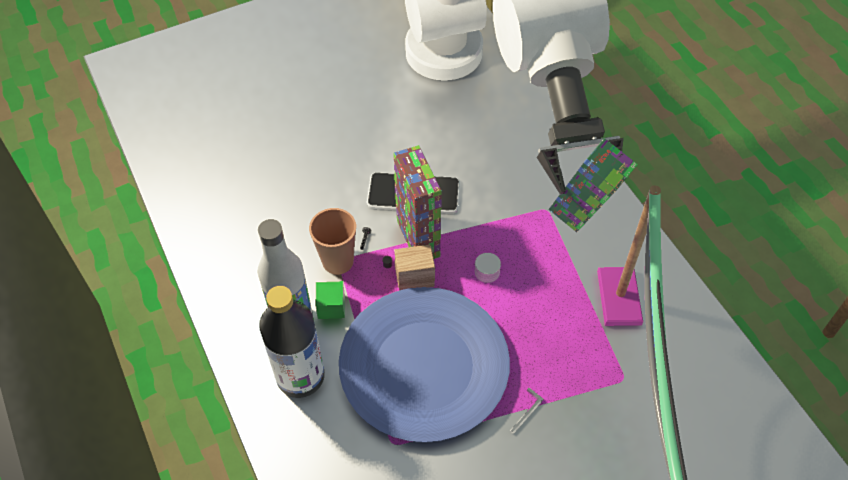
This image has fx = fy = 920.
- Please tell me the depth of the cube @ <330, 300> as seen from the camera. Use m. Round it.
- 1.3 m.
- Which sits in front relative to the camera, the point at <383, 334> or the bottle @ <291, 344>?
- The bottle @ <291, 344>.
- Depth of the box @ <417, 200> from the viewer in m? Round it.
- 1.2 m.
- What's farther from the viewpoint: the point at <437, 196> or the point at <598, 4>?
- The point at <437, 196>.
- Depth reading at the hex key @ <528, 411> in m? Round it.
- 1.2 m.
- Which has the lower depth value, the point at <454, 49> or the point at <805, 92>?
- The point at <454, 49>.
